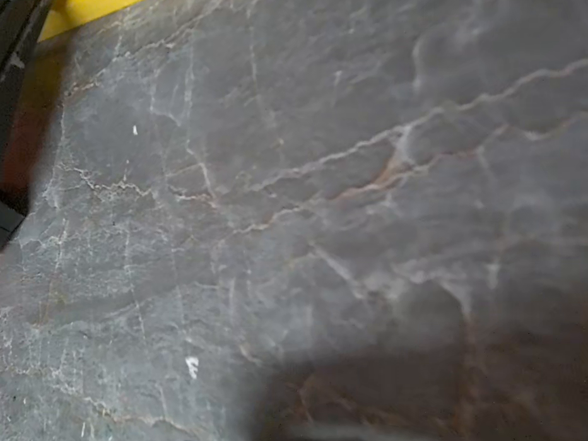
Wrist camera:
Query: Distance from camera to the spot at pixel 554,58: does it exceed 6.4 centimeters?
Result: Yes
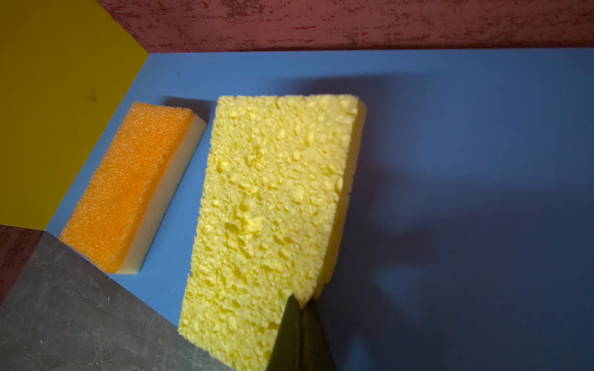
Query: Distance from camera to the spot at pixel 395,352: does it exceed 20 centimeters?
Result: No
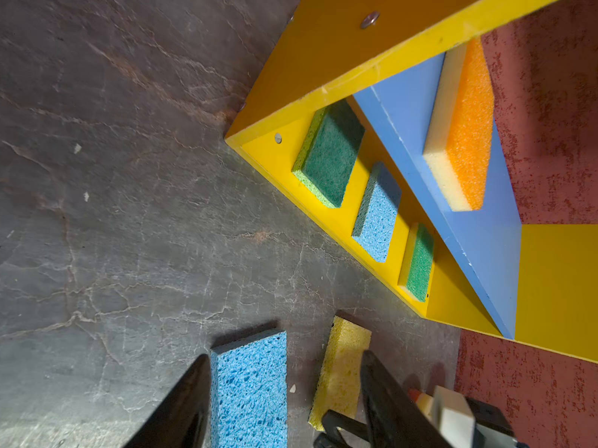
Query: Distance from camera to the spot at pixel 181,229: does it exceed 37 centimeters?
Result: No
